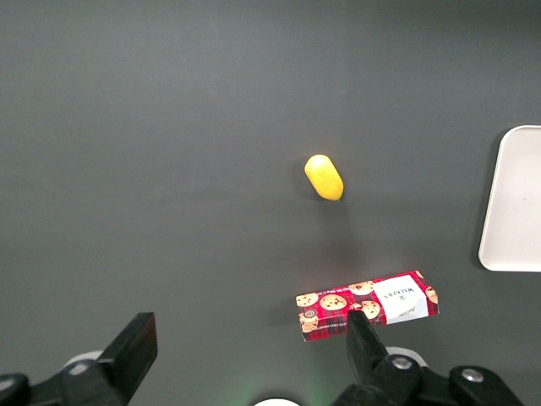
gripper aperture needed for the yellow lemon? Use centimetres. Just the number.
4.5
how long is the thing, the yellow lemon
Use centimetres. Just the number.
8.6
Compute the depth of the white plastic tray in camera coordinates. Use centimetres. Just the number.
59.8
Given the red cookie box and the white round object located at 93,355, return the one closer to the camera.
red cookie box
